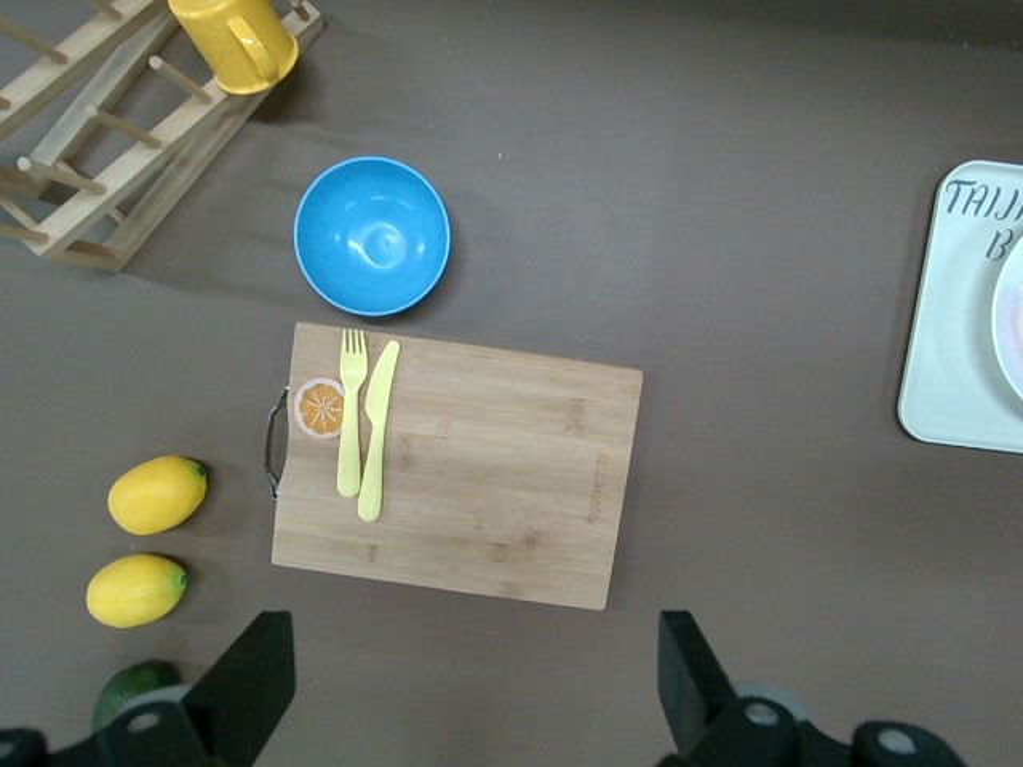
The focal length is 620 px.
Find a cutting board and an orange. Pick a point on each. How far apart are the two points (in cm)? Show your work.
Cutting board: at (509, 443), depth ≈ 59.1 cm
Orange: at (322, 395), depth ≈ 58.4 cm
Gap across the image ≈ 18.2 cm
Depth gap = 59.1 − 58.4 = 0.7 cm
Total distance = √(gap across the image² + depth gap²) = √(18.2² + 0.7²) = 18.2 cm
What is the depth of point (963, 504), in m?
0.61
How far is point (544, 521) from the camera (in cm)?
59.9
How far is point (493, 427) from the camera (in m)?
0.59
